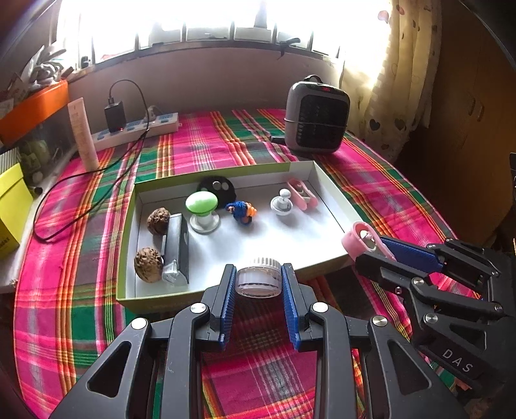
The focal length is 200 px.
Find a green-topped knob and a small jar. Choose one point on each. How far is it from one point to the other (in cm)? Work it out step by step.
Green-topped knob: pixel (201, 202), depth ≈ 19.3 cm
Small jar: pixel (258, 279), depth ≈ 10.3 cm
Offset in the image plane ≈ 7.5 cm
Depth offset = 19.3 − 10.3 = 9.0 cm
Total distance = √(offset in the image plane² + depth offset²) = √(7.5² + 9.0²) = 11.7 cm
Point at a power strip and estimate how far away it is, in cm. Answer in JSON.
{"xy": [165, 124], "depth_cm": 36.2}
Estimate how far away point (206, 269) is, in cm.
17.9
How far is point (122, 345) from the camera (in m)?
0.050
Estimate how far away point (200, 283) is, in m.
0.168
